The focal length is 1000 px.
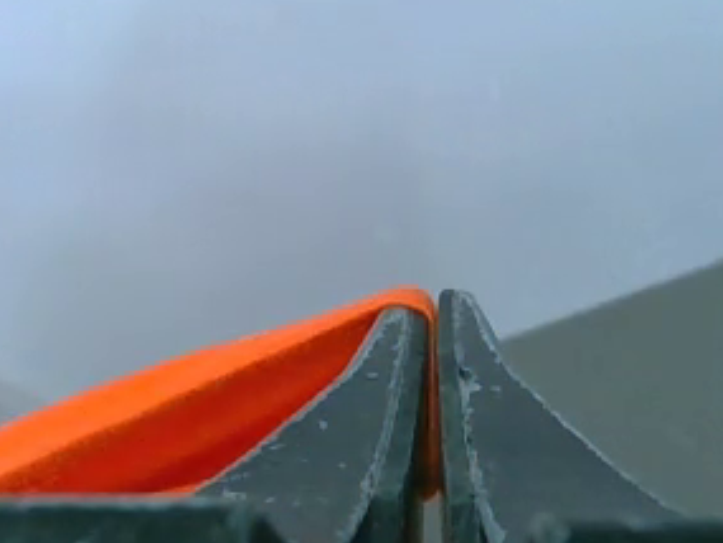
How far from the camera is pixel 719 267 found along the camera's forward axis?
88.7cm

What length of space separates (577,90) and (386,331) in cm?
67.1

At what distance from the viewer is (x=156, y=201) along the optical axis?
2.617 feet

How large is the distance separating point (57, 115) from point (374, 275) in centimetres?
29.1

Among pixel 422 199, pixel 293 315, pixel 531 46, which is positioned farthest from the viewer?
pixel 293 315

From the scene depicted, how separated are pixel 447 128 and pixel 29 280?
36.3 cm

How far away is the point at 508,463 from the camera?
0.279 ft

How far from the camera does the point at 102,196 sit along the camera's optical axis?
0.792 metres

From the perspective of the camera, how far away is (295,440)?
0.091 meters

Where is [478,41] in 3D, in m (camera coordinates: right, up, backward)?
(0.087, 0.170, -0.722)

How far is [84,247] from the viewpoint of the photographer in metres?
0.824

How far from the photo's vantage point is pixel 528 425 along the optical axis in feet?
0.308

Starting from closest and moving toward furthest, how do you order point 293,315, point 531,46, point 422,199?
point 531,46, point 422,199, point 293,315

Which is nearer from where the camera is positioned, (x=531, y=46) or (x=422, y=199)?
(x=531, y=46)

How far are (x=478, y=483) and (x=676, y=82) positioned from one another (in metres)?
0.738

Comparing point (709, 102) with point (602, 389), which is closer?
point (709, 102)

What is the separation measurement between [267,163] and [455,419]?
69.6 cm

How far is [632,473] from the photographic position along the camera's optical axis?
786 millimetres

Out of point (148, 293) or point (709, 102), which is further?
point (148, 293)

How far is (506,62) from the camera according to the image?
736 millimetres

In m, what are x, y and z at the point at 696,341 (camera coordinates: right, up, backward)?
(0.290, -0.060, -0.844)

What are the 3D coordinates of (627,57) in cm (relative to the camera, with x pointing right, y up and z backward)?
(20.6, 16.5, -74.0)

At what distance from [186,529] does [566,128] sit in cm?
77.5
